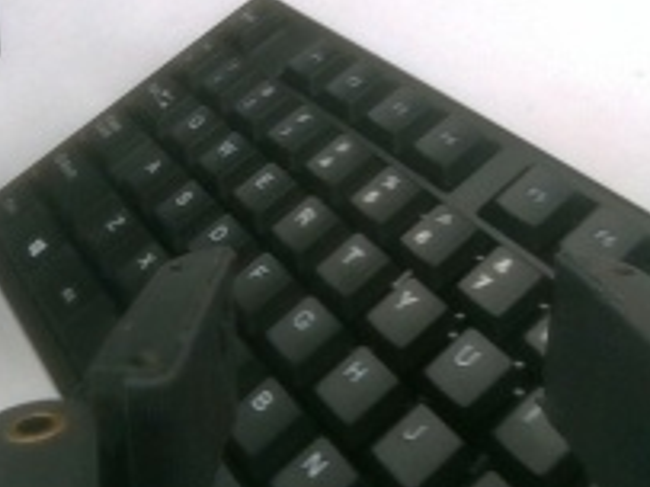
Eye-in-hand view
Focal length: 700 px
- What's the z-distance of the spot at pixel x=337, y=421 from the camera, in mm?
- Approx. 143 millimeters
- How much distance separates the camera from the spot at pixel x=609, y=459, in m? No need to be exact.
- Approx. 0.08 meters
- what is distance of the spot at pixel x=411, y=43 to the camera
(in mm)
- Approx. 240 millimeters
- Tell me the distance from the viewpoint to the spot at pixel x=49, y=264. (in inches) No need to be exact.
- Approx. 8 inches
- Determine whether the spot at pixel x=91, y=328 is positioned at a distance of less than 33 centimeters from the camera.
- Yes
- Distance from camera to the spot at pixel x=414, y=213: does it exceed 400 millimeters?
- No
